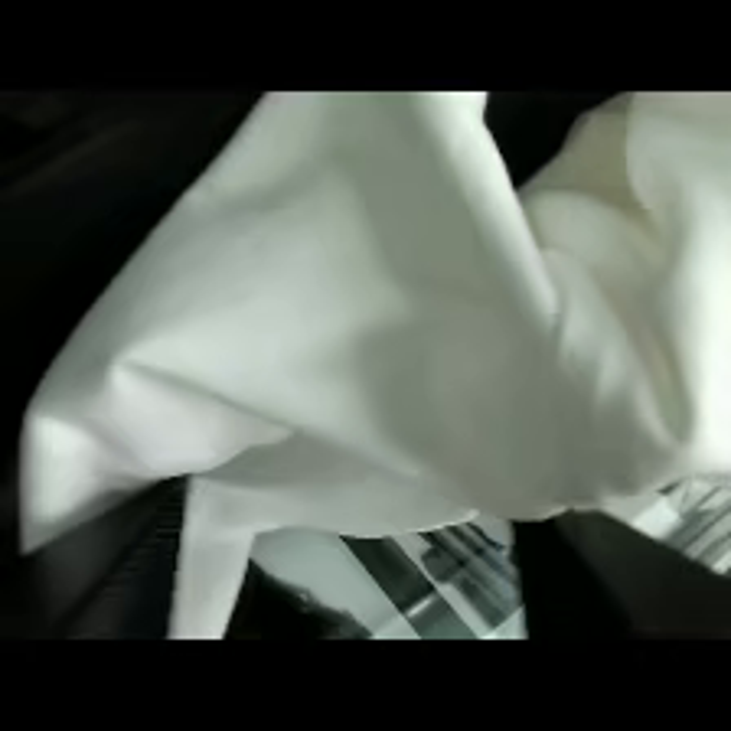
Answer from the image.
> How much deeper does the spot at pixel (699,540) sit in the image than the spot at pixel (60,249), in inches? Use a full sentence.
From the camera, the spot at pixel (699,540) is more distant than the spot at pixel (60,249) by 14.7 inches.
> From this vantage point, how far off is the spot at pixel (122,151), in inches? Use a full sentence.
In this image, the depth of the spot at pixel (122,151) is roughly 5.1 inches.
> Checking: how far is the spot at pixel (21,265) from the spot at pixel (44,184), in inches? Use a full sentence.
Going straight from the spot at pixel (21,265) to the spot at pixel (44,184) covers 0.6 inches.
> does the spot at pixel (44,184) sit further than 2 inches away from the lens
Yes
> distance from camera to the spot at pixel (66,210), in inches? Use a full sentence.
The spot at pixel (66,210) has a depth from the camera of 5.1 inches.
